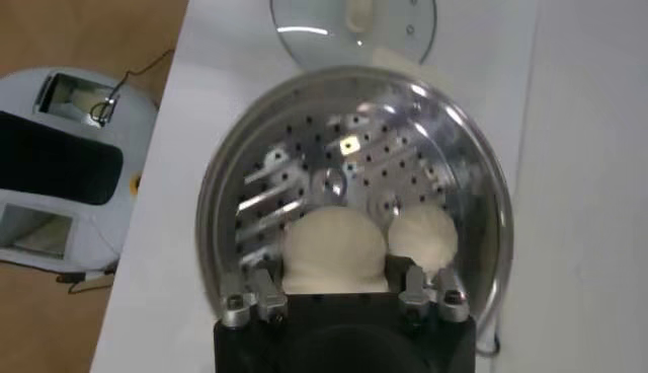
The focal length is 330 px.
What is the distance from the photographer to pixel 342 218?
0.772 feet

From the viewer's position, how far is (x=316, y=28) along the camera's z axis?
543 mm

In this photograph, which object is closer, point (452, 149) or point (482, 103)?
point (452, 149)

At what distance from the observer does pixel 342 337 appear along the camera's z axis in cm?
13.3

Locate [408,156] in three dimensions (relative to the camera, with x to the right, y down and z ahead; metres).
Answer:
(0.096, -0.042, 0.389)

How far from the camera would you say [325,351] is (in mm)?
127

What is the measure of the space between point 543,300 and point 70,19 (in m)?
1.59

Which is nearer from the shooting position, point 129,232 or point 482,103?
point 129,232

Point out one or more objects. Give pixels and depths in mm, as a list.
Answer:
- cream-white baozi (334,248): 227 mm

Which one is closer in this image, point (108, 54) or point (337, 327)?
point (337, 327)

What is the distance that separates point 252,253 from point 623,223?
670mm

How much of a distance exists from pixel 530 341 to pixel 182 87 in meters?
0.69

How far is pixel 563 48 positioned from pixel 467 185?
479mm

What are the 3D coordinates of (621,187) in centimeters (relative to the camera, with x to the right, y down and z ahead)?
(54.6, -1.0, 61.1)

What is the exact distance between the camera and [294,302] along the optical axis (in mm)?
162

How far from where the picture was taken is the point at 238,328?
0.471 ft

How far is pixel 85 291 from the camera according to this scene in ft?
3.60

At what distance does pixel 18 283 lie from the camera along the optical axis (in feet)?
3.51
